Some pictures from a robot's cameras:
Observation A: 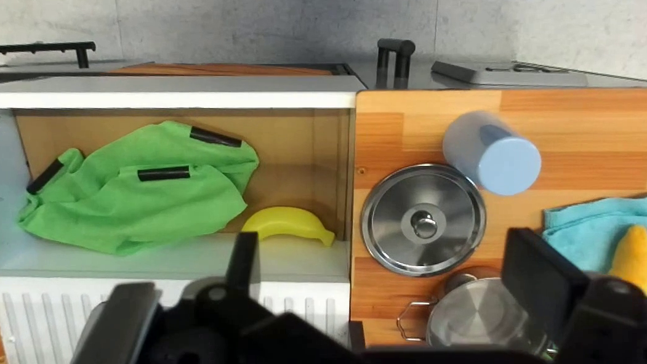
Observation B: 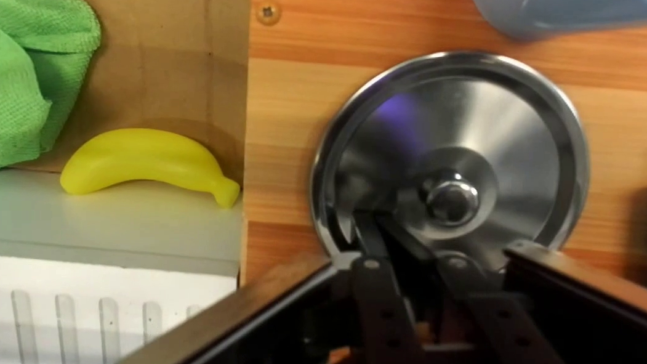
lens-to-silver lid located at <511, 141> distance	6.3 in
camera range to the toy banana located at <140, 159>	9.8 in
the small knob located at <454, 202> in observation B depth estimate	6.6 in
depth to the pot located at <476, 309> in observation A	14.6 in
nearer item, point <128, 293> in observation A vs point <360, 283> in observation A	point <128, 293> in observation A
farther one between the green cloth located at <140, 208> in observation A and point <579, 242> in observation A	the green cloth located at <140, 208> in observation A
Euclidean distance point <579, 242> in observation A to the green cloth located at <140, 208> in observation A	15.4 in
